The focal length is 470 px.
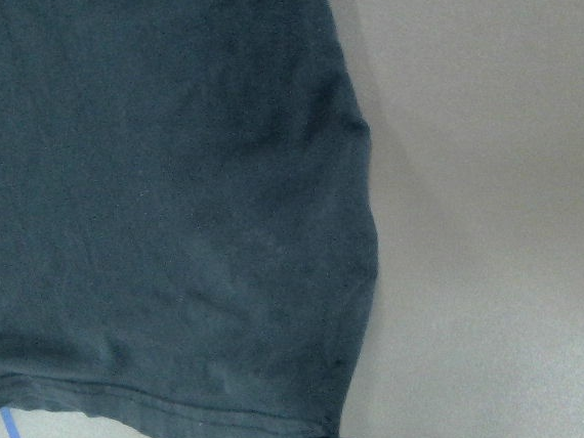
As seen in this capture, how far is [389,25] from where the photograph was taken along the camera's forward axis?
0.183 meters

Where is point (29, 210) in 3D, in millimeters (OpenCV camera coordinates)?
(-147, -5, 265)

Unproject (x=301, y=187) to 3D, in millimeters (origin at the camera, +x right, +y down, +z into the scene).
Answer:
(4, -14, 209)

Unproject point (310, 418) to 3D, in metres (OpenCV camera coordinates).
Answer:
(0.010, 0.100, 0.240)

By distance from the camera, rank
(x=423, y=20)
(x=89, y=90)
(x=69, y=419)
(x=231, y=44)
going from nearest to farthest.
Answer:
(x=423, y=20), (x=231, y=44), (x=89, y=90), (x=69, y=419)

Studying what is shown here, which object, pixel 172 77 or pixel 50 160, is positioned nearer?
pixel 172 77

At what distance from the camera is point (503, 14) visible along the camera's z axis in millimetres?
170

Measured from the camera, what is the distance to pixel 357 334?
0.720ft

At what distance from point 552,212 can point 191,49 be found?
16.4 cm

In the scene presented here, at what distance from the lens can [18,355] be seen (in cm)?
29.2

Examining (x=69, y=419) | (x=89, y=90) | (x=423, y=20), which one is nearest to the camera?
(x=423, y=20)

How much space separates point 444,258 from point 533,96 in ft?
0.237

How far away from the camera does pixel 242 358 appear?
0.800ft

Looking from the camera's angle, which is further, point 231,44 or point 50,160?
point 50,160

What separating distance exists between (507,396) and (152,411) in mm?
192

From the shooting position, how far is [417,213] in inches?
7.86

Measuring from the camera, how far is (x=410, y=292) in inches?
8.29

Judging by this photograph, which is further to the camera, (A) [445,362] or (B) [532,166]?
(A) [445,362]

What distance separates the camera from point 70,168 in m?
0.248

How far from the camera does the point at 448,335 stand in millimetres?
211

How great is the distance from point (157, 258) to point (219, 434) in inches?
4.14

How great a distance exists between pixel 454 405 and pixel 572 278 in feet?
0.259

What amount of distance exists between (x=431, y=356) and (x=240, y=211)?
0.110m
